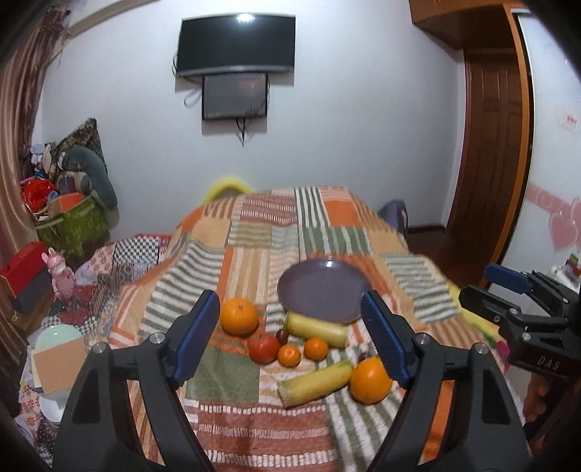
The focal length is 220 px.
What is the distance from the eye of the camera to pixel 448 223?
1.930 metres

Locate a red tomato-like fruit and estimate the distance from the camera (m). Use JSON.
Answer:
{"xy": [264, 348], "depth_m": 0.288}

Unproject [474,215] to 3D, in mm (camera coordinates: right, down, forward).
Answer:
(1738, -179, 1585)

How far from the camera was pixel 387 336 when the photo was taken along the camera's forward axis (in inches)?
3.02

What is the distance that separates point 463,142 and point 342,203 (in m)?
1.830

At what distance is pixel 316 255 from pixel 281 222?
6.70 inches

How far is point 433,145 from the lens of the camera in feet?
5.244

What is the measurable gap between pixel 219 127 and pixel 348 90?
898mm

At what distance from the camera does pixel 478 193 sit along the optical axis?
59.21 inches

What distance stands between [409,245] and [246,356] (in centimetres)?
186.5

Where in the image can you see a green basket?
[73, 225]

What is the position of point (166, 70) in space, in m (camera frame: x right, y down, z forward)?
(-0.784, -1.026, 0.948)

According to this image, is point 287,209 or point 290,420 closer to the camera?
point 290,420

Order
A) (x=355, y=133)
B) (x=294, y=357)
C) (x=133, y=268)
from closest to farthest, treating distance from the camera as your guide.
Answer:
(x=294, y=357)
(x=133, y=268)
(x=355, y=133)

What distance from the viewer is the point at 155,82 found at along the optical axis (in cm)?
96.6

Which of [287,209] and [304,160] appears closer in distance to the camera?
[287,209]

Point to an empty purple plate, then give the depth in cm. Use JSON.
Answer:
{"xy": [323, 287], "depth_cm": 44.9}

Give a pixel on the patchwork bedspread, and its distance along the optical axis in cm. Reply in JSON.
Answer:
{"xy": [254, 225], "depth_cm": 63.6}

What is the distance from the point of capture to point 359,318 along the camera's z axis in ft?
1.216

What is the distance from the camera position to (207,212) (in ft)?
2.162

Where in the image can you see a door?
[494, 145]

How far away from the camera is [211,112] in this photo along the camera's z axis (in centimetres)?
110.2
